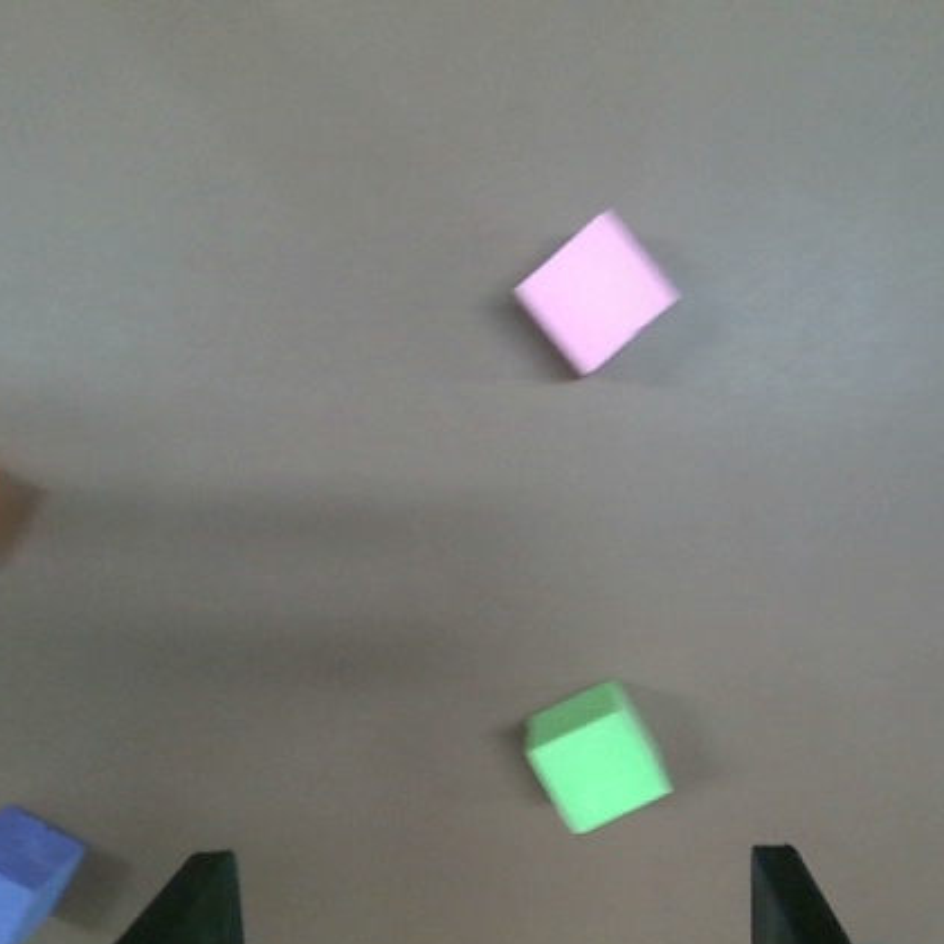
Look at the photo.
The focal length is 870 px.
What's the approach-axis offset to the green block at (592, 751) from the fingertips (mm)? Roughly 326 mm
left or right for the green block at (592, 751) Right
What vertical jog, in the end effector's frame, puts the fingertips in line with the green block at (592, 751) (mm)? 99 mm down
